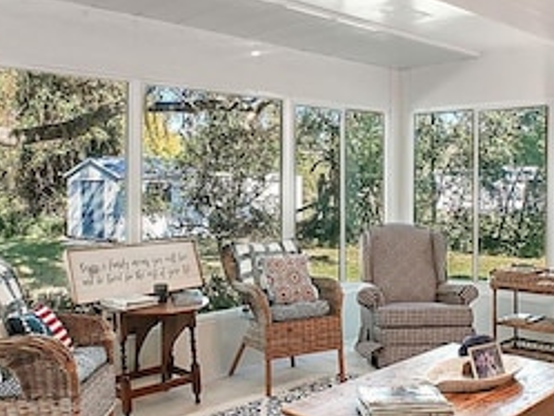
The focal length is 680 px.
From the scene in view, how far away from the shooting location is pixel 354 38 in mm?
4982

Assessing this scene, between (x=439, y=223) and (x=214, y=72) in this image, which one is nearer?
(x=214, y=72)

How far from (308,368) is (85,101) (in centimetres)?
241

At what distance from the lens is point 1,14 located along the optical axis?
3.79m

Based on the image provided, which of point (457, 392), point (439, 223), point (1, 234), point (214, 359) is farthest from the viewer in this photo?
point (439, 223)

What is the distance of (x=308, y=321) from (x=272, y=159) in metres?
1.50

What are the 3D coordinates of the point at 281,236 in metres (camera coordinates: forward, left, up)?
(5.53, -0.04, -0.22)

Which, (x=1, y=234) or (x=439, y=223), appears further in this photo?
(x=439, y=223)

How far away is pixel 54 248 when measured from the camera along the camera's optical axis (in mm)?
4158

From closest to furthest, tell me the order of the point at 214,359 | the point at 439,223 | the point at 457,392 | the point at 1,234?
the point at 457,392, the point at 1,234, the point at 214,359, the point at 439,223

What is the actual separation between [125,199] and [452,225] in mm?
3078

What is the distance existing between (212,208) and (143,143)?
779 millimetres

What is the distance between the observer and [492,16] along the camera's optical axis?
14.4 ft

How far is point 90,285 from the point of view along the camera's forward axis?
4008 millimetres

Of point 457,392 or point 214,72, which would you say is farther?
point 214,72

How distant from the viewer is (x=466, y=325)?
15.4 ft

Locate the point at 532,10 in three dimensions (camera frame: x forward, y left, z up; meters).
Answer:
(4.85, -1.85, 1.44)

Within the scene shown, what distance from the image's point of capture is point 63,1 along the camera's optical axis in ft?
13.0

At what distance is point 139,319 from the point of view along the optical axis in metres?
4.04

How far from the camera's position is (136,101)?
444 centimetres

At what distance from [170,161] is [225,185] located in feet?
1.82

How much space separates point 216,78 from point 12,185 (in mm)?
1652

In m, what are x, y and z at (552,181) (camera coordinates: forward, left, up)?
(5.44, -2.21, 0.22)
